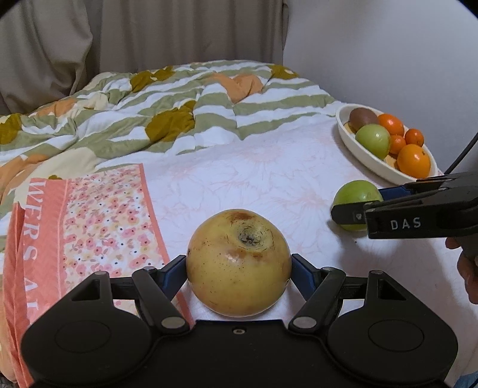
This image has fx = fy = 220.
<question>From the camera's point of view, does the green apple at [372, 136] need to move closer or farther to get to the large yellow fruit at [238, 259]?</question>
<answer>Closer</answer>
<question>The large yellow fruit at [238, 259] is fixed. To meet it, should the white bowl at [361, 152] go farther from the camera or closer to the camera? Reply with one of those two words.</question>
<answer>Closer</answer>
<question>Is the white bowl at [361, 152] found to the left or right of the large yellow fruit at [238, 259] in this wrist-cam image?</question>
<answer>Right</answer>
<question>is the large yellow fruit at [238, 259] less than 130mm across</question>
<answer>Yes</answer>
<question>Right or left: which way would the green apple need to move to be horizontally centred in the frame?</question>
<answer>Left</answer>
<question>With the large yellow fruit at [238, 259] as the fixed target, is the green apple moved down or up in the image?</question>
<answer>Down</answer>
<question>If you start at the large yellow fruit at [238, 259] and move toward the white bowl at [361, 152] in the picture, do you go down or up?</question>
<answer>Up</answer>
